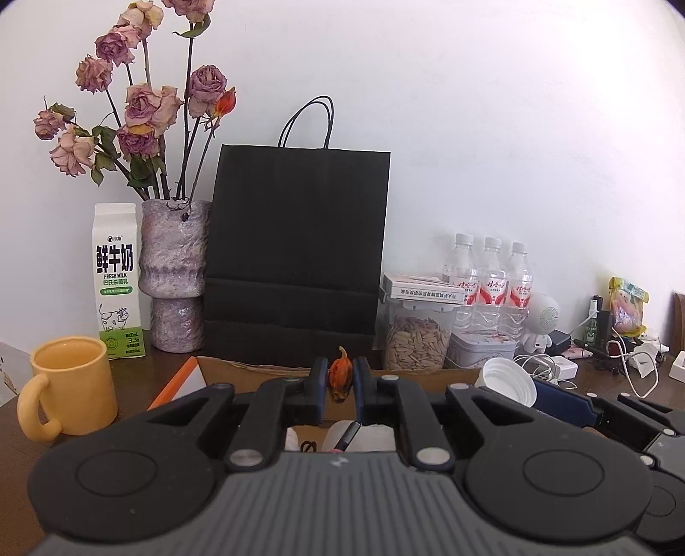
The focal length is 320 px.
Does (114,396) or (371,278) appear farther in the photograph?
(371,278)

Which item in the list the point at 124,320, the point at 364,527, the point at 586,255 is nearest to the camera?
the point at 364,527

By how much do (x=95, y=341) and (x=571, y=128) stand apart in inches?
37.83

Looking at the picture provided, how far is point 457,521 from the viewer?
0.130 ft

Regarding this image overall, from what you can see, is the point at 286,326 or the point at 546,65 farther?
the point at 546,65

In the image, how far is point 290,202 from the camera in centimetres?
43.9

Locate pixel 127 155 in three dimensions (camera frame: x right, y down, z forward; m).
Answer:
(-0.342, -0.211, 0.399)

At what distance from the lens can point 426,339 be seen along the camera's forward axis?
1.531ft

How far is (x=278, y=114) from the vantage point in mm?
508

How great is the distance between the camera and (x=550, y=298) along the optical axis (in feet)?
1.790

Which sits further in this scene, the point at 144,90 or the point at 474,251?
the point at 474,251

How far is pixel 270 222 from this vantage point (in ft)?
1.446

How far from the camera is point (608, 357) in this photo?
1.648ft

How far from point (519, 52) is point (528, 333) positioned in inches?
25.18

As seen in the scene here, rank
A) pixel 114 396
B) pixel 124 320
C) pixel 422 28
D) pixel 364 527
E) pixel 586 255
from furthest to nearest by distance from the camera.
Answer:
pixel 586 255, pixel 422 28, pixel 124 320, pixel 114 396, pixel 364 527

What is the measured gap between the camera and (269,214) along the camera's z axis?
0.439 metres

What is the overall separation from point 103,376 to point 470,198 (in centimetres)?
62.9

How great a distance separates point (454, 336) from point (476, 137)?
1.257 ft

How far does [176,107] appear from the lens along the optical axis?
13.52 inches

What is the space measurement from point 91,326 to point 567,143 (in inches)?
45.43

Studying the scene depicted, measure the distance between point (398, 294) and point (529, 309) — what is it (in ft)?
1.124

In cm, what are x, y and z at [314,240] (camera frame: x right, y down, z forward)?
(-3.7, -6.4, 44.5)

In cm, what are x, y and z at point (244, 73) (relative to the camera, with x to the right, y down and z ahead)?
(-18.3, -40.2, 48.9)
